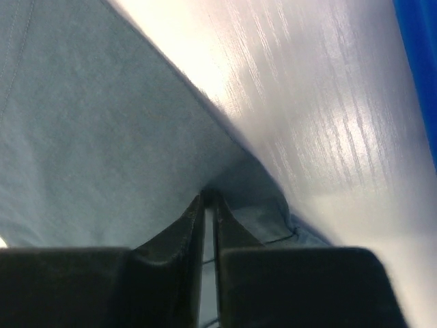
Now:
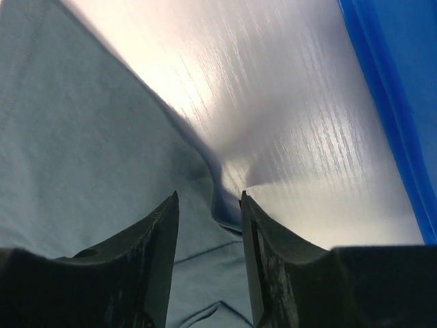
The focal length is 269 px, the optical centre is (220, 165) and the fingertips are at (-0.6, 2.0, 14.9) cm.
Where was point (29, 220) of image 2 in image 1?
[36, 214]
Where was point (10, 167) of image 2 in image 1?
[14, 155]
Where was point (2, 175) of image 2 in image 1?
[6, 164]
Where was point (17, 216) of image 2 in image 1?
[24, 209]
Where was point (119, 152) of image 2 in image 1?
[133, 136]
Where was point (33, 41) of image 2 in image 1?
[32, 5]
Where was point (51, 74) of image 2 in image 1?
[54, 44]
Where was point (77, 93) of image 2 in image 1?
[84, 66]
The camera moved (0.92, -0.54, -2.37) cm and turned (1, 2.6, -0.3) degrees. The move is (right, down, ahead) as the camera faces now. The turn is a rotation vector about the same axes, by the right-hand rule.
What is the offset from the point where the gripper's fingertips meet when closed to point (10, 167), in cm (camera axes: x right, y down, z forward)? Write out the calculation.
Same point in image 1: (14, 155)
Lens distortion: small
Corrected for the turn = (14, 155) rotated by (-1, -2.6, 0.3) degrees = (-6, 158)
Disparity in x = -6 - 10 = -16 px
Pixels from centre = -6 - 220 = -226 px
Depth = (focal length * move right - pixels from centre * move ahead) / disparity = (269 * 0.92 - (-226) * (-2.37)) / (-16) = (247.48 - 535.62) / (-16) = -288.14 / (-16) = 18.0 cm
Right of the camera ≈ -14.2 cm
Down from the camera ≈ 0.1 cm
From the fingertips = (right, down, depth) - fingertips = (-14.2, 0.1, 18.0) - (-0.6, 2.0, 14.9) = (-13.6, -1.9, 3.1) cm
Is that point where the fingertips would close? no
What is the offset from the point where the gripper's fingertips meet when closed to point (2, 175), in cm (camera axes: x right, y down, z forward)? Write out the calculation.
Same point in image 1: (6, 164)
Lens distortion: small
Corrected for the turn = (6, 164) rotated by (-1, -2.6, 0.3) degrees = (-15, 168)
Disparity in x = -15 - 2 = -17 px
Pixels from centre = -15 - 220 = -235 px
Depth = (focal length * move right - pixels from centre * move ahead) / disparity = (269 * 0.92 - (-235) * (-2.37)) / (-17) = (247.48 - 556.95) / (-17) = -309.47 / (-17) = 18.2 cm
Right of the camera ≈ -15.0 cm
Down from the camera ≈ 0.7 cm
From the fingertips = (right, down, depth) - fingertips = (-15.0, 0.7, 18.2) - (-0.6, 2.0, 14.9) = (-14.4, -1.3, 3.3) cm
Is that point where the fingertips would close? no
